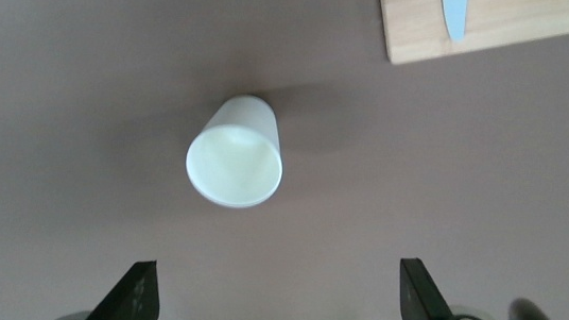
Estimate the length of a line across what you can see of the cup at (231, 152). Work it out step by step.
Real span ≈ 7.6 cm
Endpoints: (187, 158), (279, 146)
Span in pixels = √((279 - 187)² + (158 - 146)²) = 93 px
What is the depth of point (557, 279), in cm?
49.7
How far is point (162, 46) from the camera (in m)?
0.369
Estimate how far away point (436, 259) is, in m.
0.482
